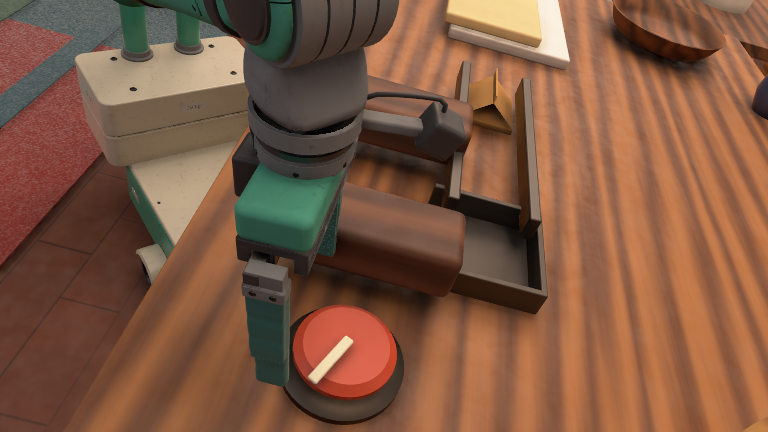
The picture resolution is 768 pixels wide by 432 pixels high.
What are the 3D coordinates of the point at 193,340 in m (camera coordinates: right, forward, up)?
(-0.176, 0.509, -0.115)

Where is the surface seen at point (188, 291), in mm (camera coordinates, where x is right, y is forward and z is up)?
(-193, 544, -75)

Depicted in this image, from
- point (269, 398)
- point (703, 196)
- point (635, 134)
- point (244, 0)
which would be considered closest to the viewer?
point (244, 0)

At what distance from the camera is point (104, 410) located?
449mm

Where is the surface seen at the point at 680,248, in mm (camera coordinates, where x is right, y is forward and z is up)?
(410, 760, -45)

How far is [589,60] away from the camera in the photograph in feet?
3.717

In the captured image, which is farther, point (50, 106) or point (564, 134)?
point (50, 106)

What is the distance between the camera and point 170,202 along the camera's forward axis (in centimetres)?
139.1

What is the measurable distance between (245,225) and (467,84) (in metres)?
0.588

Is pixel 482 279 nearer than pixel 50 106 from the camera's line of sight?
Yes

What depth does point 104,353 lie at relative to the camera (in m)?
1.308

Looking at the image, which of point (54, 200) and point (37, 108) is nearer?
point (54, 200)

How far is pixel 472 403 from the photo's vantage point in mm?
525

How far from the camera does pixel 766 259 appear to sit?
78.5 centimetres

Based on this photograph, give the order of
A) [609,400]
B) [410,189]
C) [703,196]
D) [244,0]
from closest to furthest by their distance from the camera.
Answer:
[244,0] < [609,400] < [410,189] < [703,196]

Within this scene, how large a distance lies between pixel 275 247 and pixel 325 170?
55 millimetres

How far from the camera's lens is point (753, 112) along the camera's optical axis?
3.696 ft

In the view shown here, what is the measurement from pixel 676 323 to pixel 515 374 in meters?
0.240

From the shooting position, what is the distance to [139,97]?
1.342 m

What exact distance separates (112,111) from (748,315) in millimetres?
1324

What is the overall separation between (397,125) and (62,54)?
2158mm

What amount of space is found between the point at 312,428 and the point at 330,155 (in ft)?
0.872

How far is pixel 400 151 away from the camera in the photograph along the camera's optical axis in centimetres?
71.8
